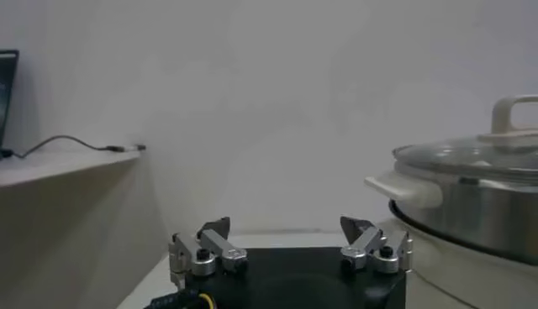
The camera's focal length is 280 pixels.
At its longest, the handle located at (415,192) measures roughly 3.2 inches.
